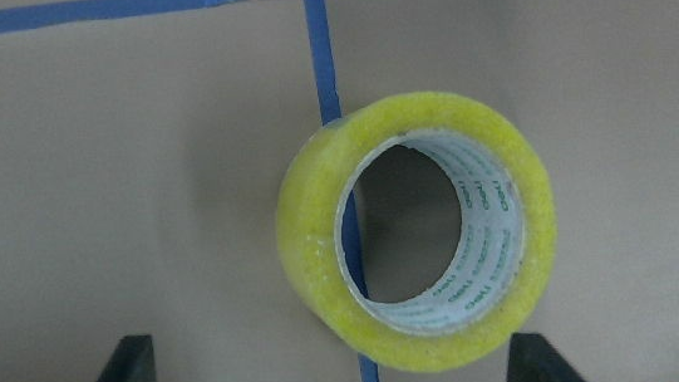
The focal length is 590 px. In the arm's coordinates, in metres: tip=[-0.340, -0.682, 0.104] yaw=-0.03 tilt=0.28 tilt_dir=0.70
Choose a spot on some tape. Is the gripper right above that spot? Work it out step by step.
Tape: at (309, 249)
Where the gripper would land: (267, 288)
Error right in the picture ≈ 0.007 m
Error up in the picture ≈ 0.022 m
Picture right, in the arm's axes = (cos(yaw), sin(yaw)) = (cos(-0.03), sin(-0.03)) = (1.000, -0.030)
Picture up, in the arm's axes = (-sin(yaw), cos(yaw)) = (0.030, 1.000)
Move = error right * picture right + error up * picture up = 0.007 * (1.000, -0.030) + 0.022 * (0.030, 1.000) = (0.008, 0.022) m
New position = tip + move = (-0.340, -0.682) + (0.008, 0.022) = (-0.332, -0.660) m
Length of the move = sqrt(0.008^2 + 0.022^2) = 0.023 m
Lined up (within 0.02 m)? 0.023 >= 0.02, so no
